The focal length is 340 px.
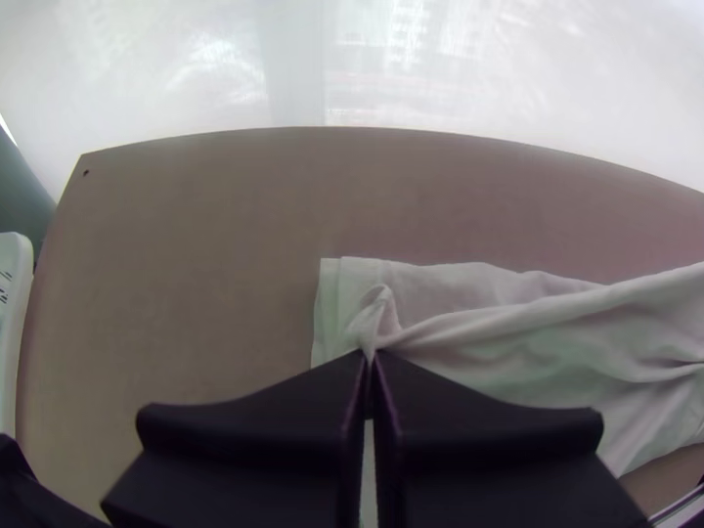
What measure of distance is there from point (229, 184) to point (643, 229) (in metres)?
0.347

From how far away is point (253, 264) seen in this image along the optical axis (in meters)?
0.192

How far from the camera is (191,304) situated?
181 mm

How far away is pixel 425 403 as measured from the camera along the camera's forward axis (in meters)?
0.057

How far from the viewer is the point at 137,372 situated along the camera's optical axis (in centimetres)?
16.2

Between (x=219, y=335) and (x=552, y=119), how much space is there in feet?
1.787

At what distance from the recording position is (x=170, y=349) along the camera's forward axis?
16.9 cm

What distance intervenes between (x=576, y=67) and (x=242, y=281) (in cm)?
51.5

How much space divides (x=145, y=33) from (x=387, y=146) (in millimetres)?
361

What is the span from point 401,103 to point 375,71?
0.204 feet

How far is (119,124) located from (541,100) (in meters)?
0.654

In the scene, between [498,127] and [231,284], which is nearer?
[231,284]

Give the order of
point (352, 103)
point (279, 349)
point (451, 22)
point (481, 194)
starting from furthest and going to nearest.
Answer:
point (352, 103), point (451, 22), point (481, 194), point (279, 349)

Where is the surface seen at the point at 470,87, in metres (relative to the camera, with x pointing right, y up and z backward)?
(0.164, 0.249, -0.406)

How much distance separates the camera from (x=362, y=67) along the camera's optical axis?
1.274 feet

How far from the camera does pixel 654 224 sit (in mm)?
223

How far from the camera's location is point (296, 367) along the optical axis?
0.169 meters

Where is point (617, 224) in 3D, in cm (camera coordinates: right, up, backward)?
(22.2, 3.5, -21.8)

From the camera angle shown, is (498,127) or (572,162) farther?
(498,127)

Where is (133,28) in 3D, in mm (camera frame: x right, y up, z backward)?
(-280, 297, -278)

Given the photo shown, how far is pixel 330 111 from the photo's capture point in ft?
1.466

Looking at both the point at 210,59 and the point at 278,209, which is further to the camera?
the point at 210,59

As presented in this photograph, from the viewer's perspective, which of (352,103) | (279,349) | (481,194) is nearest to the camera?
(279,349)
